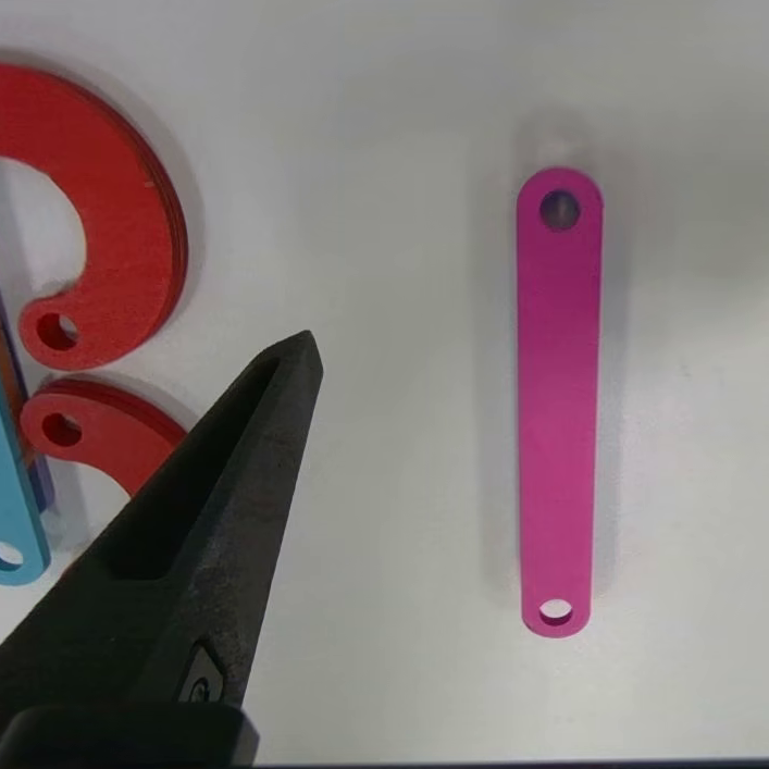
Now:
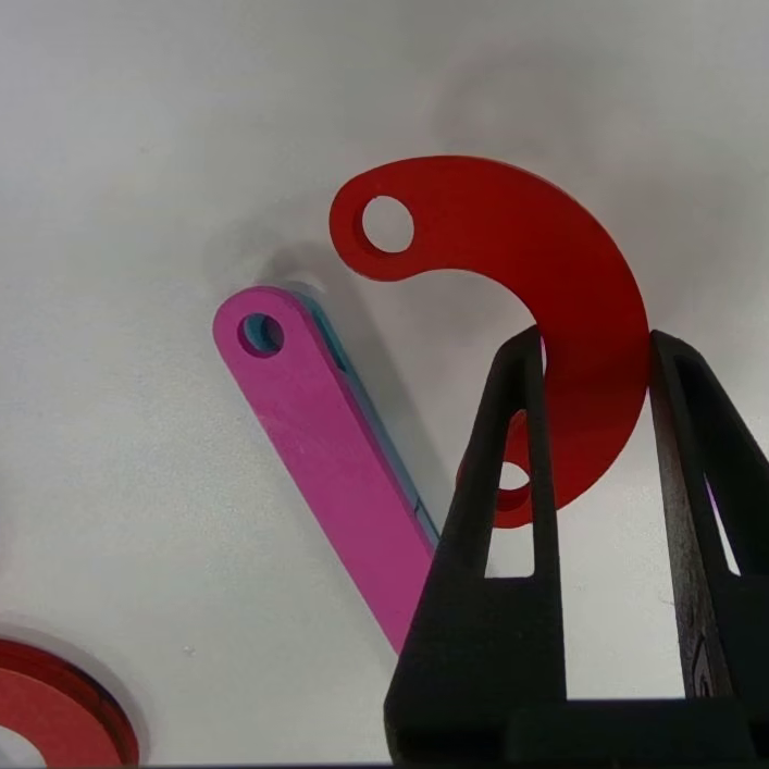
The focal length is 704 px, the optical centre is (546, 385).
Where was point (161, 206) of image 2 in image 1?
[505, 69]
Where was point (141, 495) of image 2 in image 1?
[348, 312]
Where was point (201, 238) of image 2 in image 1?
[524, 110]
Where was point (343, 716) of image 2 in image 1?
[420, 572]
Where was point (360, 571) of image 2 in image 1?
[527, 444]
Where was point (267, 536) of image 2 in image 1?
[440, 388]
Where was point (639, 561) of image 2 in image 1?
[735, 515]
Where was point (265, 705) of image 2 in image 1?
[356, 541]
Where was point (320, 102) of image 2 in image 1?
[680, 41]
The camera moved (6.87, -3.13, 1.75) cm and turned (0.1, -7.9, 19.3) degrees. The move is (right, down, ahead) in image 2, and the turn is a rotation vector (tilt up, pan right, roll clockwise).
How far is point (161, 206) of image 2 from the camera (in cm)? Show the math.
In image 1: (505, 69)
Lens distortion: small
Without the rotation = (505, 69) rotated by (-0.1, 7.9, -19.3) degrees = (499, 88)
Disparity in x = 499 - 161 = 338 px
Pixels from centre = 499 - 546 = -47 px
Depth = (focal length · move right - pixels from centre · move ahead) / disparity = (704 · 6.87 - (-47) · 1.75) / 338 = (4836.48 - (-82.25)) / 338 = 4918.73 / 338 = 14.6 cm
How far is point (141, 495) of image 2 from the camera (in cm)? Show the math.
In image 1: (348, 312)
Lens distortion: small
Without the rotation = (348, 312) rotated by (-0.1, 7.9, -19.3) degrees = (435, 367)
Disparity in x = 435 - 141 = 294 px
Pixels from centre = 435 - 546 = -111 px
Depth = (focal length · move right - pixels from centre · move ahead) / disparity = (704 · 6.87 - (-111) · 1.75) / 294 = (4836.48 - (-194.25)) / 294 = 5030.73 / 294 = 17.1 cm
